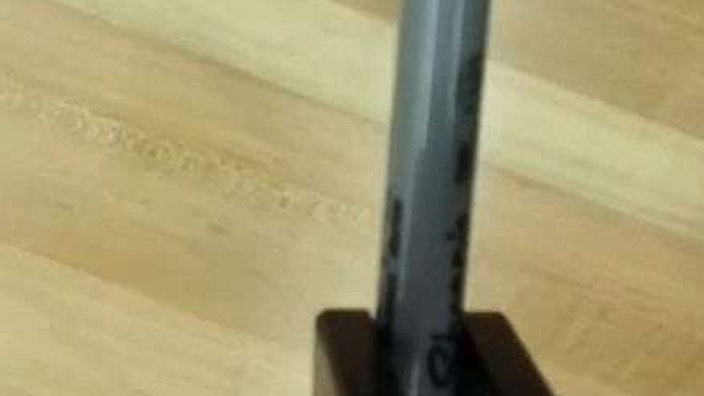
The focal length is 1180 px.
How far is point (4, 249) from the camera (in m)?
0.356
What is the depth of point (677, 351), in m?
0.332
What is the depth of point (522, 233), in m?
0.321
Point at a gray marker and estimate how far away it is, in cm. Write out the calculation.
Pixel: (444, 10)
Edges: (389, 161), (474, 168)
Apparent size = √((474 - 389)² + (168 - 161)²) = 85 px
Actual size ≈ 1.1 cm
Distance = focal length × actual size / apparent size = 1180 × 1.1 / 85 = 15.3 cm
